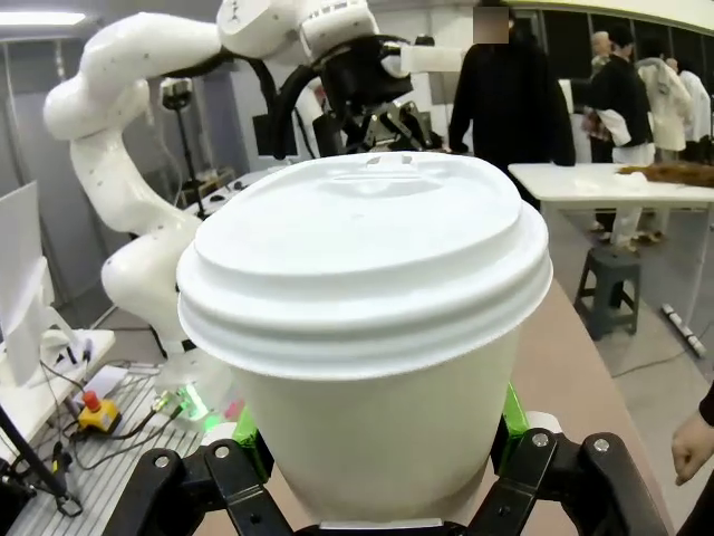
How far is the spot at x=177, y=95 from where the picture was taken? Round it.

I'd estimate 75 inches.

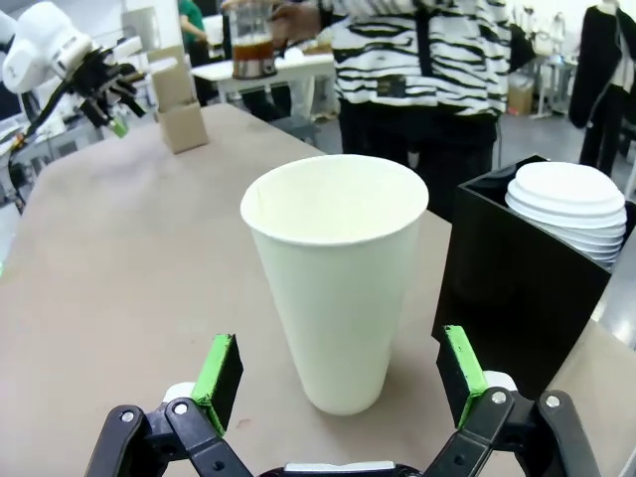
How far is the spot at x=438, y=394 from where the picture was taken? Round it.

I'd estimate 10 inches.

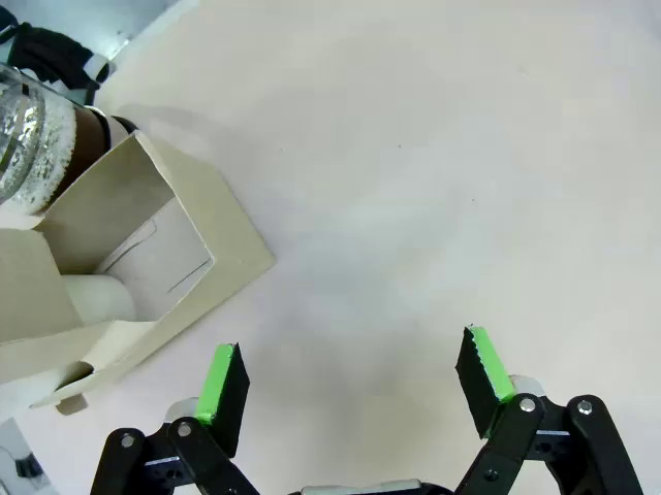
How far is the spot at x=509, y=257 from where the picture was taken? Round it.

I'd estimate 9 inches.

